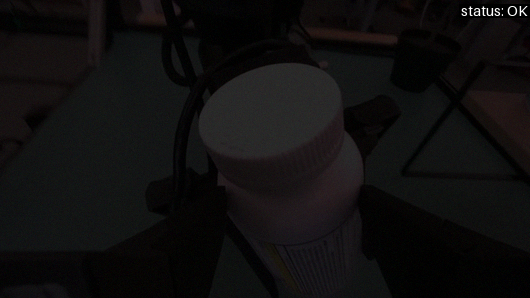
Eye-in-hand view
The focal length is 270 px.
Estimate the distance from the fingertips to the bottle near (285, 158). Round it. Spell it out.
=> four centimetres
